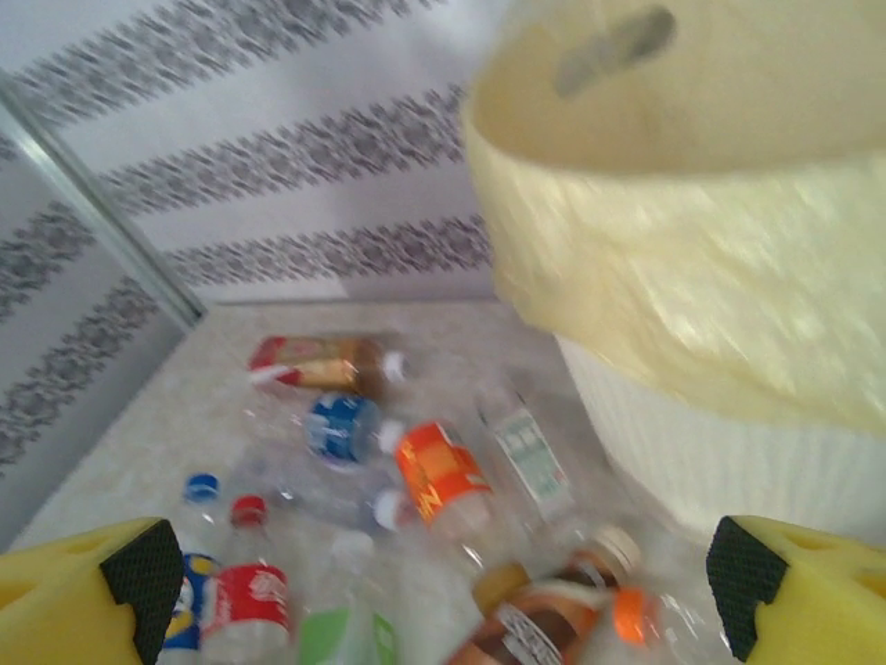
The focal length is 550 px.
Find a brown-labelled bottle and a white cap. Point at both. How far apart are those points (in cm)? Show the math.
Brown-labelled bottle: at (355, 366), depth ≈ 54.3 cm
White cap: at (389, 432), depth ≈ 49.8 cm
Gap in the image plane ≈ 7.0 cm
Depth gap = 54.3 − 49.8 = 4.5 cm
Distance = √(gap in the image plane² + depth gap²) = √(7.0² + 4.5²) = 8.3 cm
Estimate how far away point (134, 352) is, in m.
0.82
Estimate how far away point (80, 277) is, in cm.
75.0
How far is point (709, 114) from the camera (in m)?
0.35
